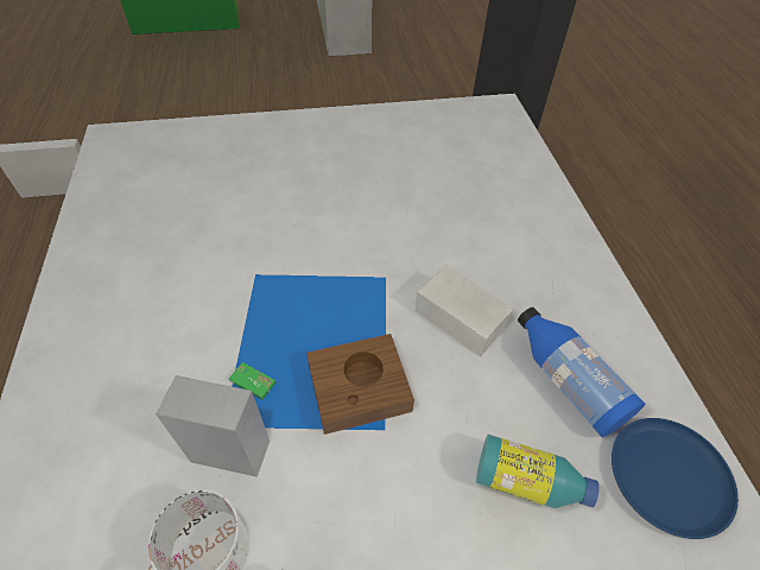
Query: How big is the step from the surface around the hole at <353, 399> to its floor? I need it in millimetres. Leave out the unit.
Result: 6
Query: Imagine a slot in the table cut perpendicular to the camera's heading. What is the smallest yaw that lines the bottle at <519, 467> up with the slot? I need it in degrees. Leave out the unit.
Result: 18
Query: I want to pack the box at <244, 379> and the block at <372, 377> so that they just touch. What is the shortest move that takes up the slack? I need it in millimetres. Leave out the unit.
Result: 46
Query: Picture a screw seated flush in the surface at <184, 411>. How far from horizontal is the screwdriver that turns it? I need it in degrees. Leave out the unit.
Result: 90
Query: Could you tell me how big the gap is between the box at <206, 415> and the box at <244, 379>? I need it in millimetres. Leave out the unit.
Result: 50
